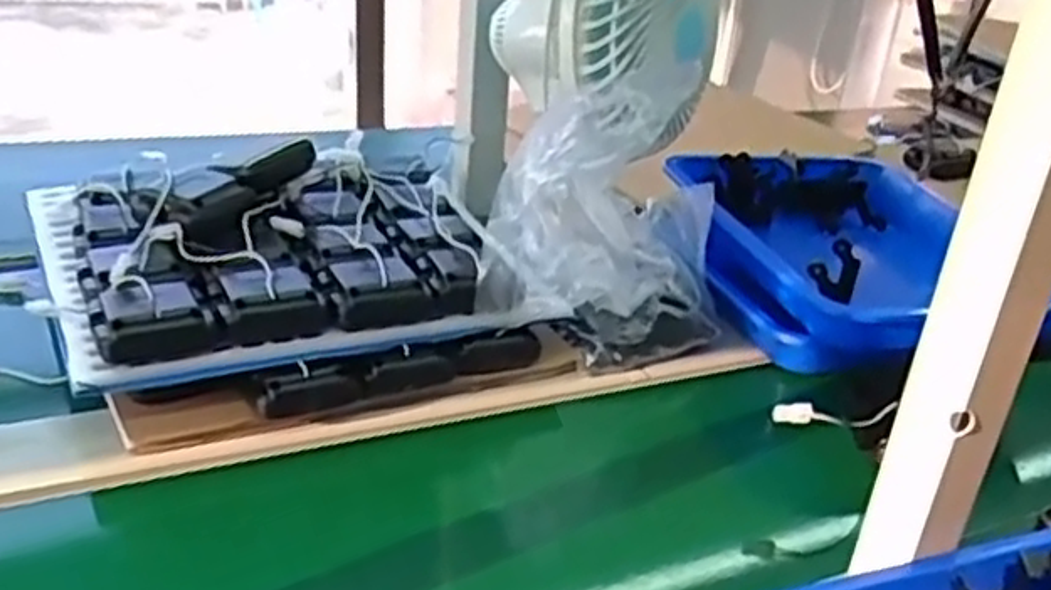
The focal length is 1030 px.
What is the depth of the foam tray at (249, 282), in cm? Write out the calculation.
Opposite edges: (47, 302), (485, 232)
Physical size ≈ 34.1 cm
Size in pixels = √((485 - 47)² + (302 - 232)²) = 444 px
Depth = focal length · physical size / size in pixels = 1030 · 34.1 / 444 = 79.1 cm
